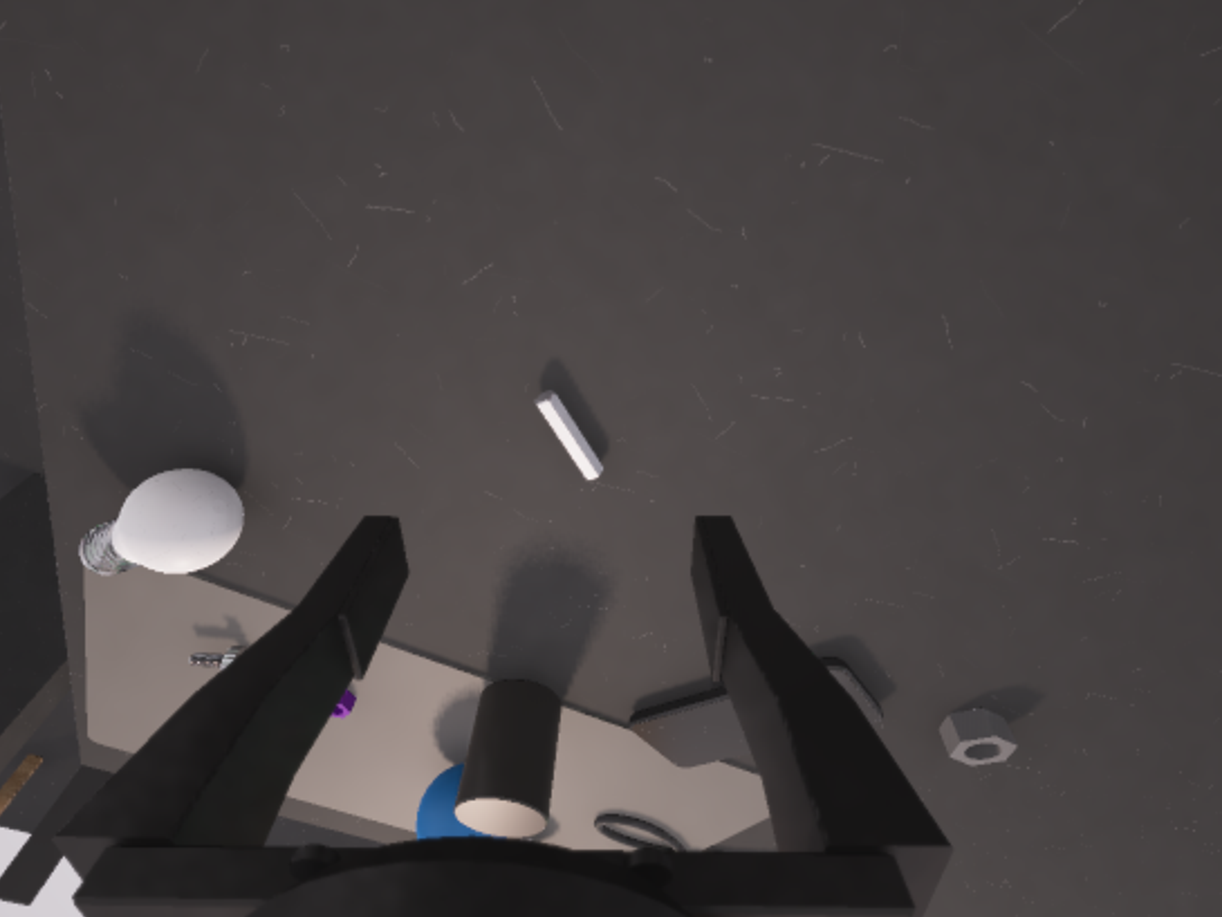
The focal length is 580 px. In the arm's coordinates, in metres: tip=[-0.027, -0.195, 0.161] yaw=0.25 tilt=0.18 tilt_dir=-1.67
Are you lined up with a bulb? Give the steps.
Bulb: pixel (169, 525)
Going straight down, the gripper lands at: (587, 326)
Error right in the image ≈ -0.175 m
Error up in the image ≈ -0.077 m
Image right, in the arm's axes = (cos(yaw), sin(yaw)) = (cos(0.25), sin(0.25)) = (0.969, 0.247)
Image up, in the arm's axes = (-sin(yaw), cos(yaw)) = (-0.247, 0.969)
Move = error right × image right + error up × image up = -0.175 × (0.969, 0.247) + (-0.077) × (-0.247, 0.969) = (-0.151, -0.118) m
New position = tip + move = (-0.027, -0.195) + (-0.151, -0.118) = (-0.178, -0.313) m
Length of the move = √((-0.151)² + (-0.118)²) = 0.192 m
Lined up (within 0.02 m)? 0.192 ≥ 0.02, so no
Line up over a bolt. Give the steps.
Bolt: pixel (216, 658)
Going straight down, the gripper lands at: (587, 326)
Error right in the image ≈ -0.233 m
Error up in the image ≈ -0.225 m
Image right, in the arm's axes = (cos(yaw), sin(yaw)) = (cos(0.25), sin(0.25)) = (0.969, 0.247)
Image up, in the arm's axes = (-sin(yaw), cos(yaw)) = (-0.247, 0.969)
Move = error right × image right + error up × image up = -0.233 × (0.969, 0.247) + (-0.225) × (-0.247, 0.969) = (-0.170, -0.276) m
New position = tip + move = (-0.027, -0.195) + (-0.170, -0.276) = (-0.197, -0.471) m
Length of the move = √((-0.170)² + (-0.276)²) = 0.324 m
Lined up before moving (within 0.02 m)? 0.324 ≥ 0.02, so no
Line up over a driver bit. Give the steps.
Driver bit: pixel (568, 433)
Going straight down, the gripper lands at: (587, 326)
Error right in the image ≈ -0.008 m
Error up in the image ≈ -0.044 m
Image right, in the arm's axes = (cos(yaw), sin(yaw)) = (cos(0.25), sin(0.25)) = (0.969, 0.247)
Image up, in the arm's axes = (-sin(yaw), cos(yaw)) = (-0.247, 0.969)
Move = error right × image right + error up × image up = -0.008 × (0.969, 0.247) + (-0.044) × (-0.247, 0.969) = (0.003, -0.045) m
New position = tip + move = (-0.027, -0.195) + (0.003, -0.045) = (-0.024, -0.240) m
Length of the move = √(0.003² + (-0.045)²) = 0.045 m
Lined up before moving (within 0.02 m)? 0.045 ≥ 0.02, so no
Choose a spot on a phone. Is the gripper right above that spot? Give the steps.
Phone: pixel (716, 727)
Going straight down, the gripper lands at: (587, 326)
Error right in the image ≈ 0.077 m
Error up in the image ≈ -0.271 m
Image right, in the arm's axes = (cos(yaw), sin(yaw)) = (cos(0.25), sin(0.25)) = (0.969, 0.247)
Image up, in the arm's axes = (-sin(yaw), cos(yaw)) = (-0.247, 0.969)
Move = error right × image right + error up × image up = 0.077 × (0.969, 0.247) + (-0.271) × (-0.247, 0.969) = (0.142, -0.244) m
New position = tip + move = (-0.027, -0.195) + (0.142, -0.244) = (0.115, -0.439) m
Length of the move = √(0.142² + (-0.244)²) = 0.282 m
Lined up (within 0.02 m)? 0.282 ≥ 0.02, so no
